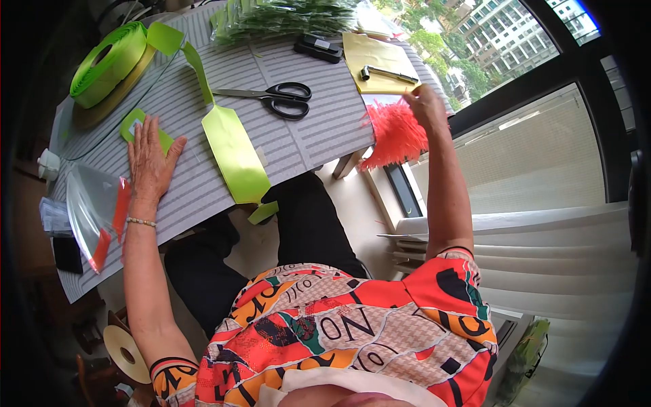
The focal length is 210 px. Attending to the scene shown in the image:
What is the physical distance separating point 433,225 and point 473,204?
23.719ft

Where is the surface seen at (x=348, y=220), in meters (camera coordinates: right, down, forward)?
(0.115, 0.094, 1.188)

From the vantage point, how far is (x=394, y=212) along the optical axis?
118.5cm

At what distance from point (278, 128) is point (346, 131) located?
0.12 metres

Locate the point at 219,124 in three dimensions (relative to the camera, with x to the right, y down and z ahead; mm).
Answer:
(-177, -128, 287)

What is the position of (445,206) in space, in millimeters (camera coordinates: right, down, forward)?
(188, 4, 298)

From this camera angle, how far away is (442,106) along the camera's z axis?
31.8 centimetres

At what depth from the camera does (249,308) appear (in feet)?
0.99

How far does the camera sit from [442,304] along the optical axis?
0.20 meters

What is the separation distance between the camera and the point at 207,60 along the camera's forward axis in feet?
1.01

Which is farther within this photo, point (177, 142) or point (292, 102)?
point (292, 102)

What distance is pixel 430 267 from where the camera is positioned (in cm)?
26.1

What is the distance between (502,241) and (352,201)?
0.86 meters

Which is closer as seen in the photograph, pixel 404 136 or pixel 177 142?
pixel 177 142

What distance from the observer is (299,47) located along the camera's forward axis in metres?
0.36

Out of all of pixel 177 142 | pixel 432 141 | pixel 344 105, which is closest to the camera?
pixel 177 142

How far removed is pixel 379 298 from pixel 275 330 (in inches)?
5.71

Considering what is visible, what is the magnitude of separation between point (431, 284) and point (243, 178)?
0.31 metres

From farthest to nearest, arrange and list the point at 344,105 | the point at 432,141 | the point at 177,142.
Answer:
the point at 344,105 > the point at 432,141 > the point at 177,142

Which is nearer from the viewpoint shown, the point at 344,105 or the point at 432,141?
the point at 432,141

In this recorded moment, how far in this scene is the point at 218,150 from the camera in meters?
0.29

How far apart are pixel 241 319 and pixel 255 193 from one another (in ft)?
0.69

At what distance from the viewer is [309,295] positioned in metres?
0.30
